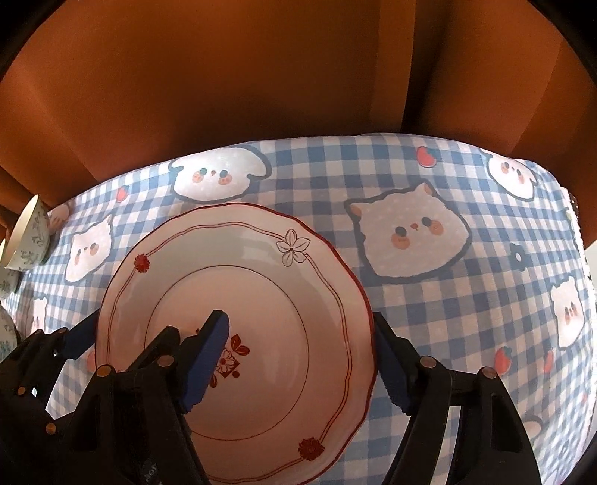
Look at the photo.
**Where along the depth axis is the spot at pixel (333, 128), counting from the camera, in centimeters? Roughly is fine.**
19 cm.

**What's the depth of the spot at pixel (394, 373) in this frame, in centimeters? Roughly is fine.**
8 cm.

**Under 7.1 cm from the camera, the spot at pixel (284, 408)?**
No.

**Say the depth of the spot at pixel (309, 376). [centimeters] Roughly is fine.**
11 cm.

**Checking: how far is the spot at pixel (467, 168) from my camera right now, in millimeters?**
171 mm.

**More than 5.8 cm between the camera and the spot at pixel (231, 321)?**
Yes.

